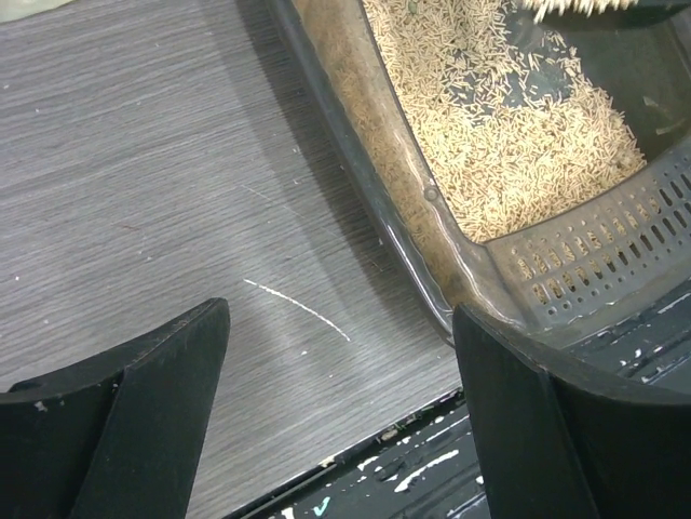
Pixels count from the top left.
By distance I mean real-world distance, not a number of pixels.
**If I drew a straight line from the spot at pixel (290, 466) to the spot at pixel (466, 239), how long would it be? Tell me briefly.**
17.4 cm or so.

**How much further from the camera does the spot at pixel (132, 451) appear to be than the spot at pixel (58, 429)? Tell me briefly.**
2.1 cm behind.

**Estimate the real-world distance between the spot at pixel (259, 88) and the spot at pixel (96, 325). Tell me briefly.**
Close to 18.4 cm.

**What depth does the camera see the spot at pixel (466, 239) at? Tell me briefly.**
21.3 cm or so.

